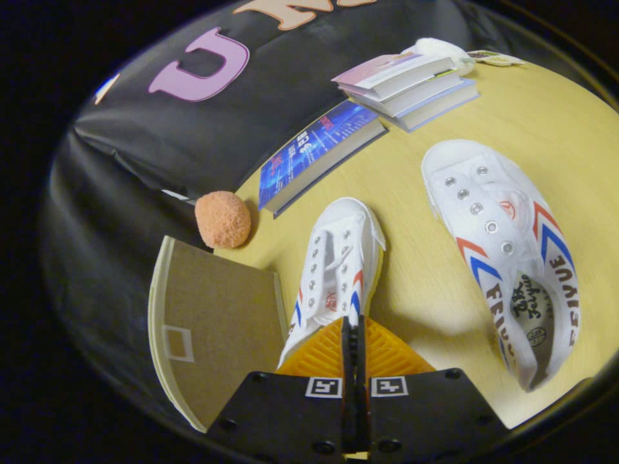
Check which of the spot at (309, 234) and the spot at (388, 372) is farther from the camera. The spot at (309, 234)
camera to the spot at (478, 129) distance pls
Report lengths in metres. 0.170m
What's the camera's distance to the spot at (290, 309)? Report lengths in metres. 0.270m
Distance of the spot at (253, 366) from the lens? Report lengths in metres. 0.191m
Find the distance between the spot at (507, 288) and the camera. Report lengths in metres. 0.078m
